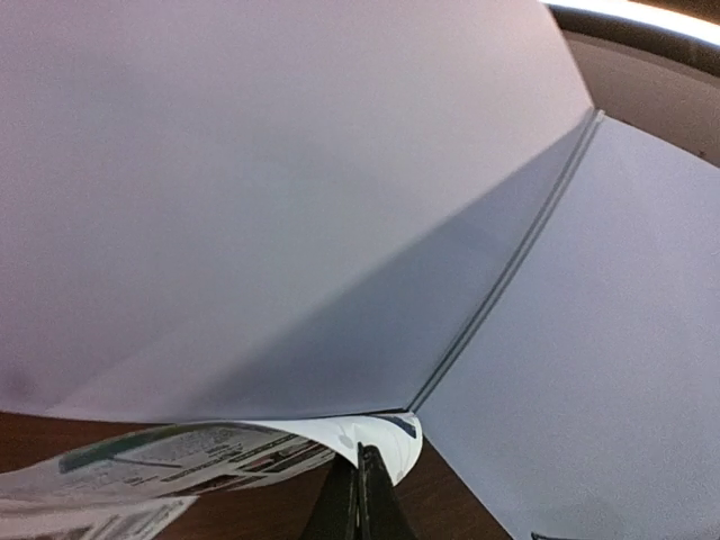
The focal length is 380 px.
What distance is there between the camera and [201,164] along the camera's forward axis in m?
0.39

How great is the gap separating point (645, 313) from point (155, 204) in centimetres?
88.3

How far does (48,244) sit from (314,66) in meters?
0.36

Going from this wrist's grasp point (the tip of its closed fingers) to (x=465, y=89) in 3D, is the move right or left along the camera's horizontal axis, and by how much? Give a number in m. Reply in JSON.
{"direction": "right", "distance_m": 0.164}

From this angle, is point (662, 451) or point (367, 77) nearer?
point (367, 77)

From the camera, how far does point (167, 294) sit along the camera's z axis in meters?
0.45

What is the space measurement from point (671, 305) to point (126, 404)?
1016mm

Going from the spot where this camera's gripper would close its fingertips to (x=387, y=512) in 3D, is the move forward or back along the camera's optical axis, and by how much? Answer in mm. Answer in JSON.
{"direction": "back", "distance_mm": 30}

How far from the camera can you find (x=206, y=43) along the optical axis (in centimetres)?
32.5

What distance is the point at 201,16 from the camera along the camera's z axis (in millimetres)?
306

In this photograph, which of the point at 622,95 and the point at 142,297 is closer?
the point at 142,297

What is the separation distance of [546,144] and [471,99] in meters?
0.28

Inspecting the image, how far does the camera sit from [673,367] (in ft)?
1.88

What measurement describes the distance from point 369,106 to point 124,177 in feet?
1.01

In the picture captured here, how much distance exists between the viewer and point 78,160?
1.026 feet

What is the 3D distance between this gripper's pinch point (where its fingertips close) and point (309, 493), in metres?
0.59

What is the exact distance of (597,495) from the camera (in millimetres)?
609

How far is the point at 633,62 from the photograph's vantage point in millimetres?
1590

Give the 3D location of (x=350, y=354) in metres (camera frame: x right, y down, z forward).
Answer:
(-0.013, 0.175, 0.721)

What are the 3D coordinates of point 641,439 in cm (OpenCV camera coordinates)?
(58.6, 36.2, 58.3)

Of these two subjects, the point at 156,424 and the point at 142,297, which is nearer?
the point at 142,297

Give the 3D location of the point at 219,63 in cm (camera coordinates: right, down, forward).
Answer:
(-14.2, -20.7, 34.4)

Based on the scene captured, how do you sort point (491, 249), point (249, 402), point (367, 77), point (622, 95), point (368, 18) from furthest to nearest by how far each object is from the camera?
point (622, 95) → point (491, 249) → point (249, 402) → point (367, 77) → point (368, 18)

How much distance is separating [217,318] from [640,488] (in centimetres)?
87.4

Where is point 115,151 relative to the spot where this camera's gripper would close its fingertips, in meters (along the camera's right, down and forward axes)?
(-0.251, -0.169, 0.240)

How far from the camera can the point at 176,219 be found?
41.0 centimetres

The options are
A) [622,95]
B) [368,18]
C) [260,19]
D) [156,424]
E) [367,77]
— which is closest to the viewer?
[260,19]
